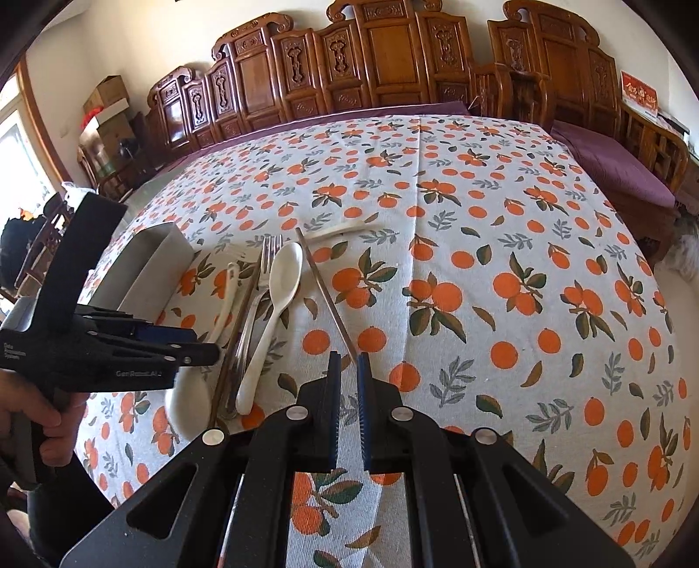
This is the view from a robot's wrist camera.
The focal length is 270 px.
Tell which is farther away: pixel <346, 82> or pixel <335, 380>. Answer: pixel <346, 82>
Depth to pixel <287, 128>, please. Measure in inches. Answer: 40.1 inches
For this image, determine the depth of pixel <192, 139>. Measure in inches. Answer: 52.1 inches
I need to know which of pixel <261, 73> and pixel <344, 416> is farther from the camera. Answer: pixel <261, 73>
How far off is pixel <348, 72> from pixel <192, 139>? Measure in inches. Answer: 42.9 inches
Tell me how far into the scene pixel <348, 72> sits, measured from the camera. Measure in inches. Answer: 36.2 inches
